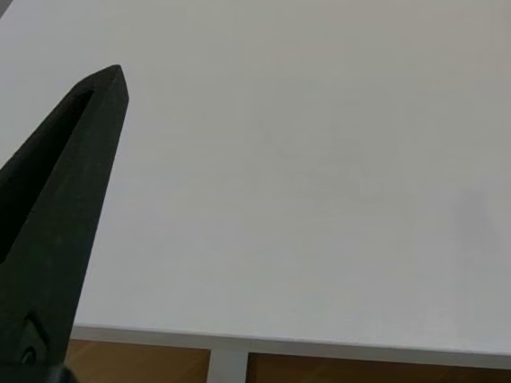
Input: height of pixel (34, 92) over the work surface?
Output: 0.0 cm
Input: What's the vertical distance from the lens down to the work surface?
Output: 27.3 cm
